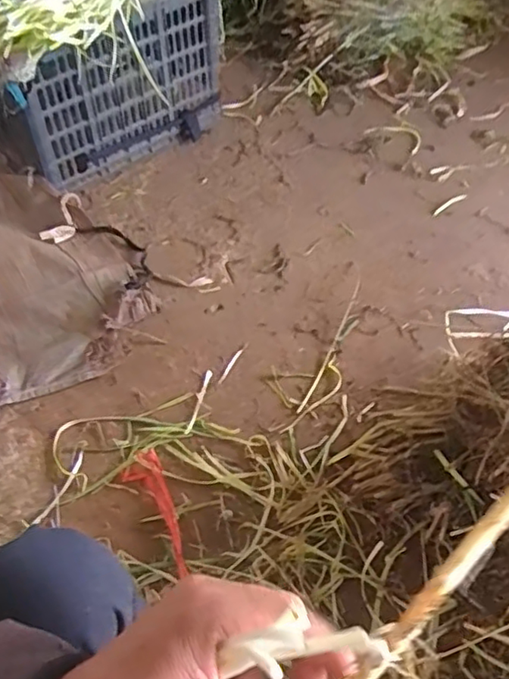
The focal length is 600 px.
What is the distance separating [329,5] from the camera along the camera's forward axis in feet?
6.046

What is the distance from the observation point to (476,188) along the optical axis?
1423 mm

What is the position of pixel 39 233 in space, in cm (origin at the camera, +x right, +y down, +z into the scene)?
(-45.4, -21.6, 127.9)

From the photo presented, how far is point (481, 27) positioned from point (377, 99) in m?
0.526

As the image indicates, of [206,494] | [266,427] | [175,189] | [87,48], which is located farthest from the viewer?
[175,189]

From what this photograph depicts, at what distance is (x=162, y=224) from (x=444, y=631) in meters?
0.951

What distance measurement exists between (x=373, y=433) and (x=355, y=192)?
2.249ft

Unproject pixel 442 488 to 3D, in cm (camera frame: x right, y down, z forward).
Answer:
(25.5, 20.6, 82.0)

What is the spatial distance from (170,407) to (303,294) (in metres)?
0.354

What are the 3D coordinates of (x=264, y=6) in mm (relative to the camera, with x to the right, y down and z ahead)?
(16, -950, 1973)

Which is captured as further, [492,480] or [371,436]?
[371,436]

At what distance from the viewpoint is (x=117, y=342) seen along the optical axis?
107.5 cm

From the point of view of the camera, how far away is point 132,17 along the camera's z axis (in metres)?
1.323

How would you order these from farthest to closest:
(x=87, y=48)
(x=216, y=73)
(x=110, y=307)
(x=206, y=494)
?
(x=216, y=73)
(x=87, y=48)
(x=110, y=307)
(x=206, y=494)

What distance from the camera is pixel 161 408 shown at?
3.266 feet

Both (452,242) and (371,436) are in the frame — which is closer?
(371,436)

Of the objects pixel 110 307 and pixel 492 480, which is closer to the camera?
pixel 492 480

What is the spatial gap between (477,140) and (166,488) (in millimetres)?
1145

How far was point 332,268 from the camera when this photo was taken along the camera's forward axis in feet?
4.051

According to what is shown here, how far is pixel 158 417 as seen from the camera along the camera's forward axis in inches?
38.61

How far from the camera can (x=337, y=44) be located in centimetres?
180.8

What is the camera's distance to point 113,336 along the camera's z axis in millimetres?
1077

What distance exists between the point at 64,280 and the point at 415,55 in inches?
47.51
